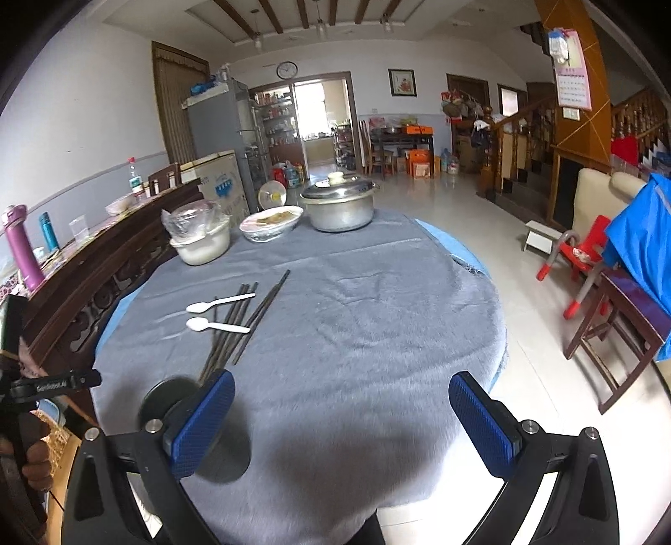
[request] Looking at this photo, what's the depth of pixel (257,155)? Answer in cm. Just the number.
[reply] 300.8
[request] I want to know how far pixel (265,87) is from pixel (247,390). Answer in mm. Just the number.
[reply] 5030
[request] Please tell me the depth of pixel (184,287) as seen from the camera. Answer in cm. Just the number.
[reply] 53.7
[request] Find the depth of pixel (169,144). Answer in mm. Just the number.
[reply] 1908
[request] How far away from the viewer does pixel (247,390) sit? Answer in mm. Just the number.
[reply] 297
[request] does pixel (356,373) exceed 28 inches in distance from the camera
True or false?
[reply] False.
